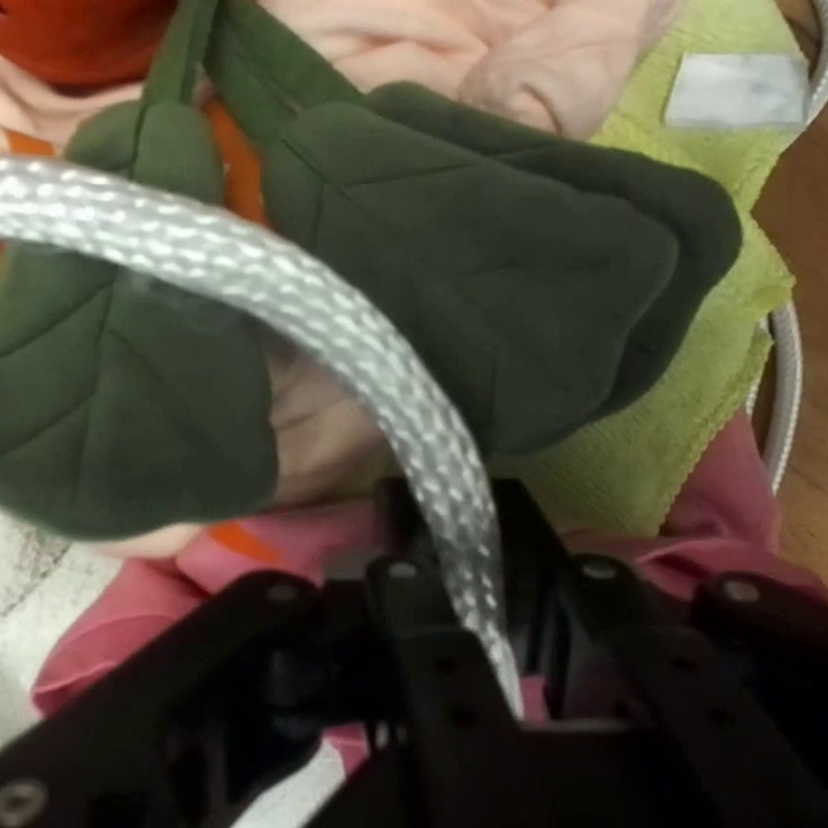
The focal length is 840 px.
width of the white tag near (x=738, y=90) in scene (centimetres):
1.7
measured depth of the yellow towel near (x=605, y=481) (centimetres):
19.2
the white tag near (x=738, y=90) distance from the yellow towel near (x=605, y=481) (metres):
0.102
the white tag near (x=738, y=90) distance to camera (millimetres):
205
